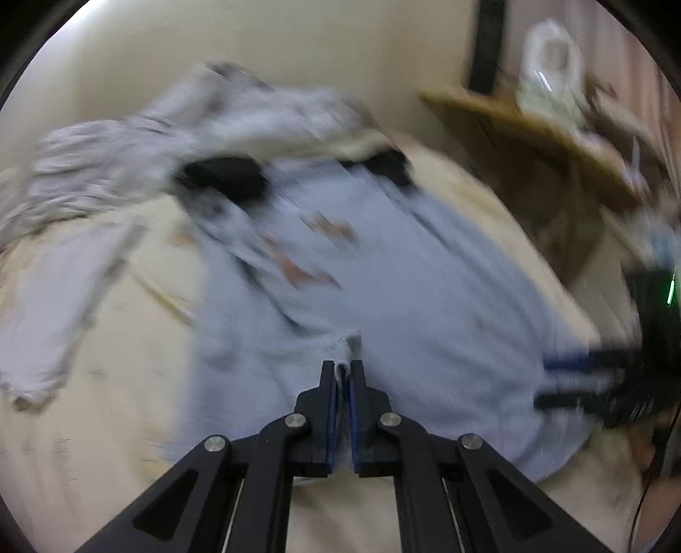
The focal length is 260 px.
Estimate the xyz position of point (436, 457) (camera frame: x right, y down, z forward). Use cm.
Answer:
(3.0, 5.1, 7.0)

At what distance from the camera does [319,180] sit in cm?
45.3

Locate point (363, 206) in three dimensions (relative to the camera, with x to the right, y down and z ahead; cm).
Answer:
(3.2, -13.7, 38.4)

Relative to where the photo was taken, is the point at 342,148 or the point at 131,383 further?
the point at 342,148

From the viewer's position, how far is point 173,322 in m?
0.239

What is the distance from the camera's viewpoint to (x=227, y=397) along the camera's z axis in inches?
7.52

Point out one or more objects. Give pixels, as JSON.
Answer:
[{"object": "wooden shelf", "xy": [531, 127]}, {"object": "white jug", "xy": [551, 59]}]

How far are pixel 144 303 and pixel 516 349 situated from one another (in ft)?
1.412

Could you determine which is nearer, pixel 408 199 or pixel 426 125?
pixel 408 199

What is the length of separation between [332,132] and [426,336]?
647 mm

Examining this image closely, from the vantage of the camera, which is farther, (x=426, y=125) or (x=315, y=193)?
(x=426, y=125)

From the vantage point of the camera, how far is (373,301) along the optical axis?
0.266 meters

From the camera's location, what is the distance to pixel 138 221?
35.7cm

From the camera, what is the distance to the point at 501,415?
0.619 ft

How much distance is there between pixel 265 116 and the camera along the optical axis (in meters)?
0.540

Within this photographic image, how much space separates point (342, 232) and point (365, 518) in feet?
1.041

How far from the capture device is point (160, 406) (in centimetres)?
17.3

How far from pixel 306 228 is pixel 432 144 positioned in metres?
1.021
